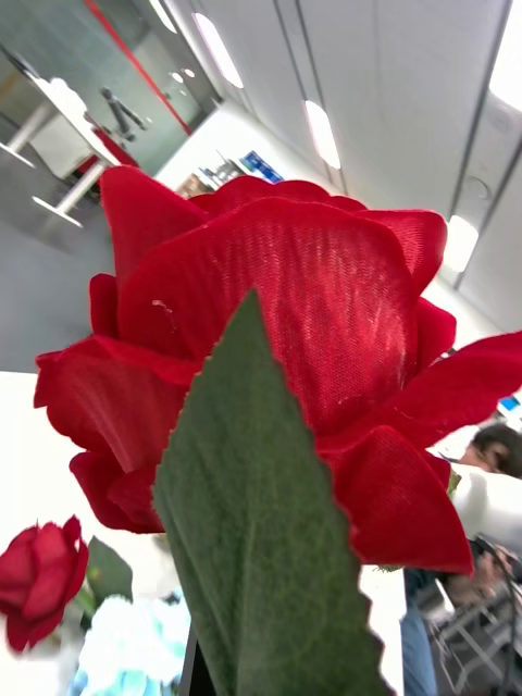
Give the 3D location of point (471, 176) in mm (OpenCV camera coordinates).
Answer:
(1731, -1400, 3441)

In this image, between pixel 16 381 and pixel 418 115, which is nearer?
pixel 16 381

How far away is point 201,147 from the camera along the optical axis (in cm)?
641.6

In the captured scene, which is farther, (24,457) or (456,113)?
(456,113)

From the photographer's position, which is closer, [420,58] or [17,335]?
[17,335]

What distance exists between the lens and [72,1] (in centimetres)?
539.9

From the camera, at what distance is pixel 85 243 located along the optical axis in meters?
4.292

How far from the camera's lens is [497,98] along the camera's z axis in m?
2.669

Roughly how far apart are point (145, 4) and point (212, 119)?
1621 mm

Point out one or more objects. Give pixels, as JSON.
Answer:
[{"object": "big green leaf", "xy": [261, 523]}]

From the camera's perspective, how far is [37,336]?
2323 mm

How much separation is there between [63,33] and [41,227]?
3.634 meters

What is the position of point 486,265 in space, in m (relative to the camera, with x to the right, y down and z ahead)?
(2.291, -0.831, 4.259)

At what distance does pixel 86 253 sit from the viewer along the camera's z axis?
4.050 metres

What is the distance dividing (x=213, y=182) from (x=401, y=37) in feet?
12.310

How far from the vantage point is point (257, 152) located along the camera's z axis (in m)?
6.261

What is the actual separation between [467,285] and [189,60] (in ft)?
16.370

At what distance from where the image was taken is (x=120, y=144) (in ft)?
19.120
